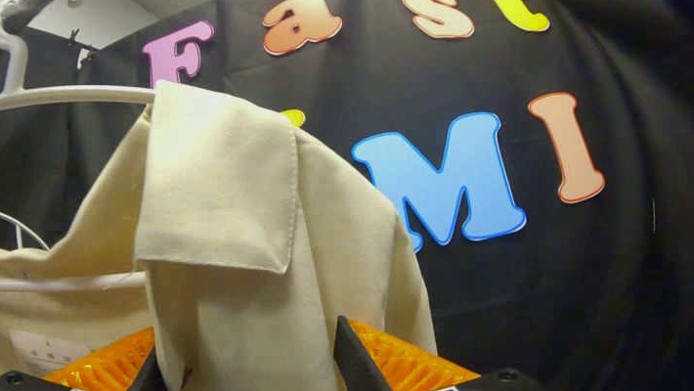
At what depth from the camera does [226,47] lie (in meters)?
0.75

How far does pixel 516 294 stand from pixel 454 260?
0.18 metres

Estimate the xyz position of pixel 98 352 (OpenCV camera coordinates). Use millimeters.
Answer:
(-90, 72, 78)

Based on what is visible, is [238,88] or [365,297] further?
[238,88]

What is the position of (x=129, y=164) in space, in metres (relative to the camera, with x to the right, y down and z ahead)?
(-0.085, -0.014, 0.101)

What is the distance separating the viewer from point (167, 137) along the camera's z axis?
0.10 m

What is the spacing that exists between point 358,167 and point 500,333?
1.690ft

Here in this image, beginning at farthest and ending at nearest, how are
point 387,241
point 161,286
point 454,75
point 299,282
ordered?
point 454,75
point 387,241
point 299,282
point 161,286

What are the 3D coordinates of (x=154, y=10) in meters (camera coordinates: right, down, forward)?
(-1.472, -1.816, 1.824)

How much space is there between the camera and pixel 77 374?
5.8cm

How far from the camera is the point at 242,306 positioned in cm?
11.2

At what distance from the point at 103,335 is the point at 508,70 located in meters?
0.86

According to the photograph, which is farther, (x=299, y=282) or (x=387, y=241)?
(x=387, y=241)

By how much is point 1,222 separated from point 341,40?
103.8 centimetres

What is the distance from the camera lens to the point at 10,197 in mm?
444

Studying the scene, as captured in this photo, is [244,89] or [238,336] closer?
[238,336]

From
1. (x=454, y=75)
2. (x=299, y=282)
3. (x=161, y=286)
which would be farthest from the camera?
(x=454, y=75)

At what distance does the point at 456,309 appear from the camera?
0.57 m

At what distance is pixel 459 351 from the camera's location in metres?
0.56

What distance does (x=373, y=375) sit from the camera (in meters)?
0.10

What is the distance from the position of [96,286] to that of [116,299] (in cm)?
1.4

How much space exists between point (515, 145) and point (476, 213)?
0.19 meters

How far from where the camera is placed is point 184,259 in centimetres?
8.9
